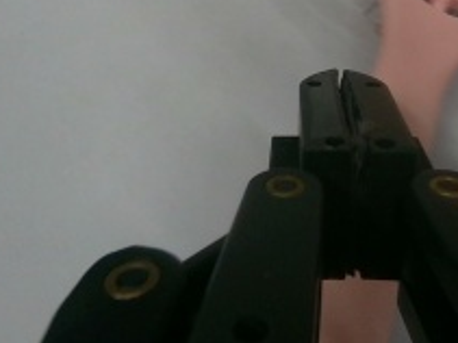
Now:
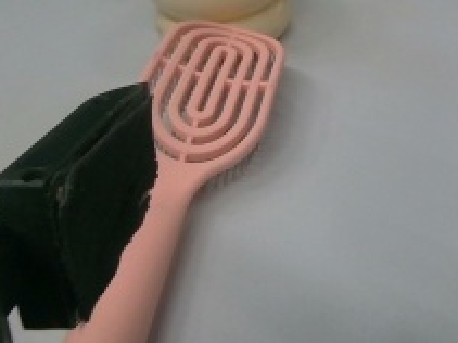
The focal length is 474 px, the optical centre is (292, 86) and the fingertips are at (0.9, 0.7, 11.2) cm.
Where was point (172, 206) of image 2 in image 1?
[422, 97]
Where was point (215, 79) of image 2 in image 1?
out of view
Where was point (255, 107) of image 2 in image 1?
out of view
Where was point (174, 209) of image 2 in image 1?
[425, 101]
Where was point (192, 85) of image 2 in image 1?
out of view
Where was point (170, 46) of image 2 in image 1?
out of view
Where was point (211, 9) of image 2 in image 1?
out of view
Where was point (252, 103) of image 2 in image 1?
out of view
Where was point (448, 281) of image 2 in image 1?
out of view
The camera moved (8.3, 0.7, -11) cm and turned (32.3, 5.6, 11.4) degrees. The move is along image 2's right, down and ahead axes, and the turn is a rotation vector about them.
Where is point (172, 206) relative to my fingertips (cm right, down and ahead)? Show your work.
Same point in image 1: (422, 97)
Lens distortion: small
Without the rotation = (422, 97) rotated by (-32.3, -5.6, -11.4) degrees = (420, 367)
Parallax in x = 420 - 172 = 248 px
Pixels from centre = 420 - 292 = 128 px
Depth = (focal length * move right - pixels from centre * move ahead) / parallax = (474 * 8.3 - 128 * (-11)) / 248 = (3934.2 - (-1408)) / 248 = 5342.2 / 248 = 21.5 cm
Right of the camera = (x - centre x) * depth / focal length = (172 - 292) * 21.5 / 474 = -5.4 cm
Down from the camera = (y - centre y) * depth / focal length = (206 - 86) * 21.5 / 474 = 5.4 cm
Offset = (right, down, depth) - fingertips = (-5.4, 5.4, 21.5) - (0.9, 0.7, 11.2) = (-6.3, 4.7, 10.3) cm
If I closed now, would that point be between the fingertips? no
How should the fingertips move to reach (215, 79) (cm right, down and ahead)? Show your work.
Same point in image 1: out of view, so can't triangulate
Depth ~ 26.5 cm
Right of the camera = (x - centre x) * depth / focal length = (215 - 292) * 26.5 / 474 = -4.3 cm
Down from the camera = (y - centre y) * depth / focal length = (79 - 86) * 26.5 / 474 = -0.4 cm
Offset = (right, down, depth) - fingertips = (-4.3, -0.4, 26.5) - (0.9, 0.7, 11.2) = (-5.2, -1.1, 15.3) cm
If I closed now, would that point be between the fingertips? no
